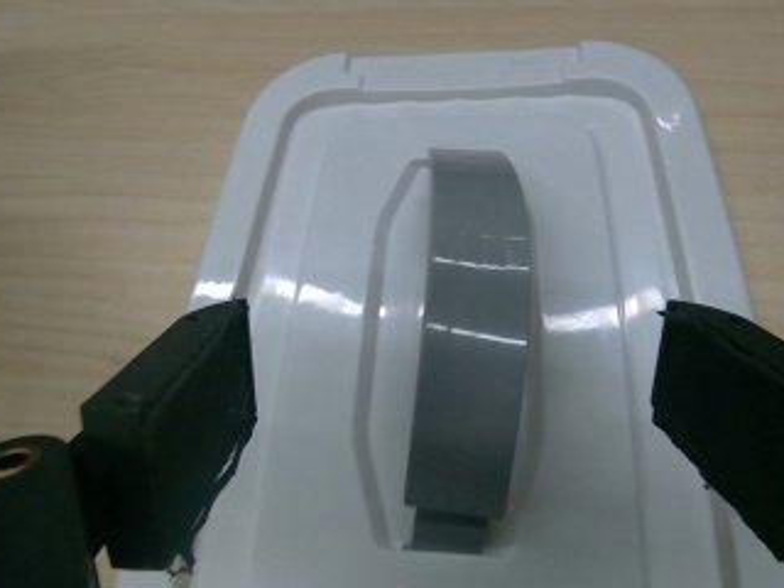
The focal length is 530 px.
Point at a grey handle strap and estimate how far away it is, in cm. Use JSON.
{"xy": [476, 331], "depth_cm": 11.8}
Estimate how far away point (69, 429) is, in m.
0.171
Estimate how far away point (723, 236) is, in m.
0.163
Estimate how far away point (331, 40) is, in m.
0.241
